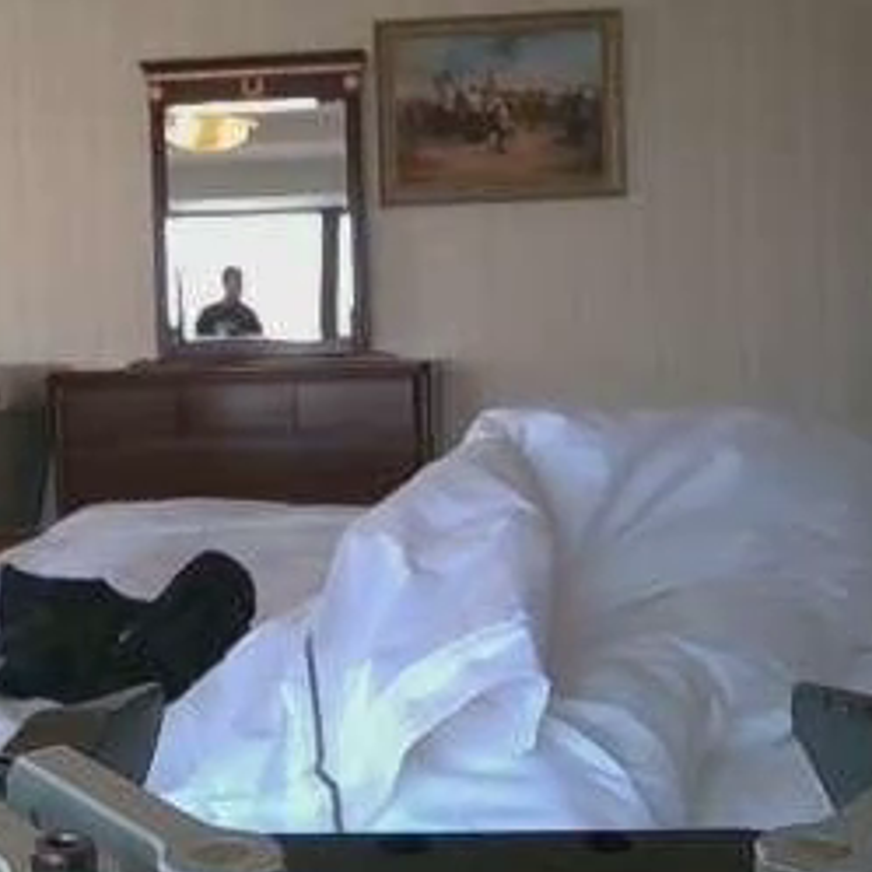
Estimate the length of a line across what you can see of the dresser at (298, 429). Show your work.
Real size ≈ 114.9 cm
Edge pixels: (55, 438), (436, 425)
Size in pixels = √((436 − 55)² + (438 − 425)²) = 381 px
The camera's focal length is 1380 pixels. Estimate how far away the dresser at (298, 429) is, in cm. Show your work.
Distance from the camera = focal length × real size ÷ size in pixels = 1380 × 114.9 ÷ 381 = 416.2 cm
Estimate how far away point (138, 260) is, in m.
4.611
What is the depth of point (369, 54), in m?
4.508
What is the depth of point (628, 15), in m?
4.442
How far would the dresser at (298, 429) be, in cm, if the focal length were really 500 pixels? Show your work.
Distance from the camera = focal length × real size ÷ size in pixels = 500 × 114.9 ÷ 381 = 150.8 cm
